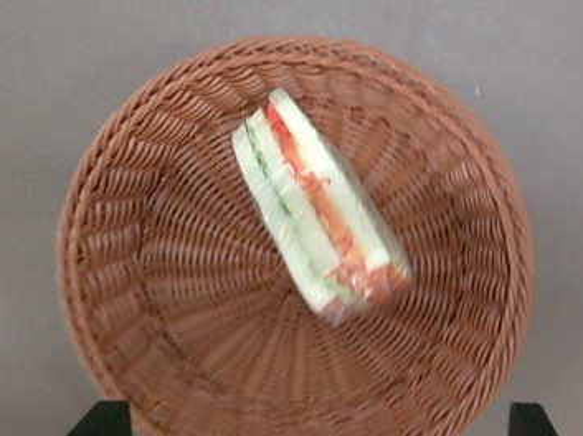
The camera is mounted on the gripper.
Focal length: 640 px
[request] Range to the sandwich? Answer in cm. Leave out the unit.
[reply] 33.0
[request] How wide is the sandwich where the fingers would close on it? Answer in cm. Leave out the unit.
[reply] 5.4
